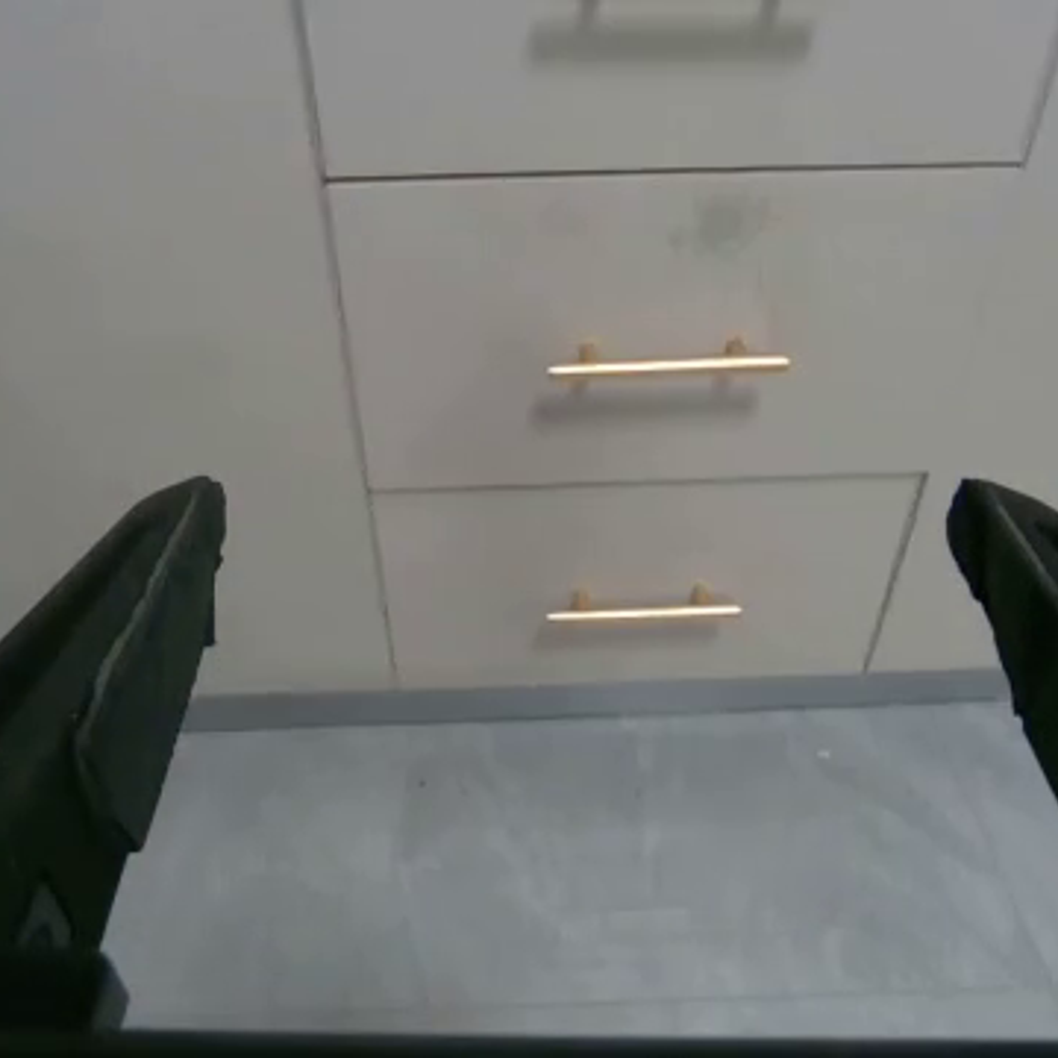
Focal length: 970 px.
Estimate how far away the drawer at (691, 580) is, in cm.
75.6
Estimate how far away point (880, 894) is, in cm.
78.1
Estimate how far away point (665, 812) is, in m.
0.84
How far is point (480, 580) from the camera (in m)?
0.73
